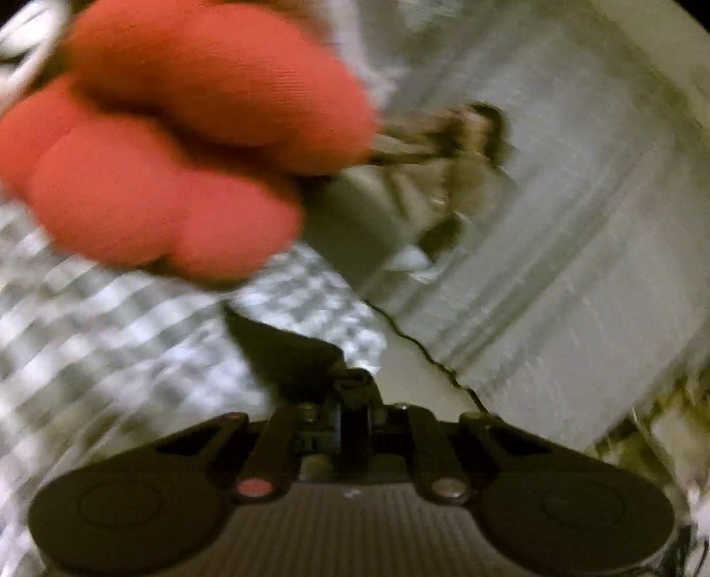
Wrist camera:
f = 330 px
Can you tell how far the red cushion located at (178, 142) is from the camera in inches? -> 7.6 inches.
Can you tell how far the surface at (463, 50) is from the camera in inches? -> 49.1 inches.
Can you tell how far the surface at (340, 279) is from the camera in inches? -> 16.8 inches.
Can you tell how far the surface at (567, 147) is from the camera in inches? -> 49.3 inches.
